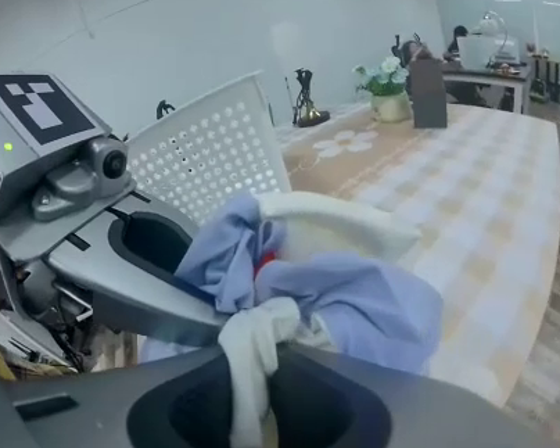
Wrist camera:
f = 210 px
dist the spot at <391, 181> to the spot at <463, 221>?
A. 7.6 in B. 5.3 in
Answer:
B.
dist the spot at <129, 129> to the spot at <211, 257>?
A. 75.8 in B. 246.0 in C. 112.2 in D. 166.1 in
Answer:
A.
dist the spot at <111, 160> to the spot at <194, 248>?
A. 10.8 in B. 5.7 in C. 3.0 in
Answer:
C.
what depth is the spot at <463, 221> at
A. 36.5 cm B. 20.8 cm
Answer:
B.
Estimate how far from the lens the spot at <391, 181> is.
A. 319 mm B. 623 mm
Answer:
A.
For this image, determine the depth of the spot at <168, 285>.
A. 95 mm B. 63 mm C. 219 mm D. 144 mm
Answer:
A.
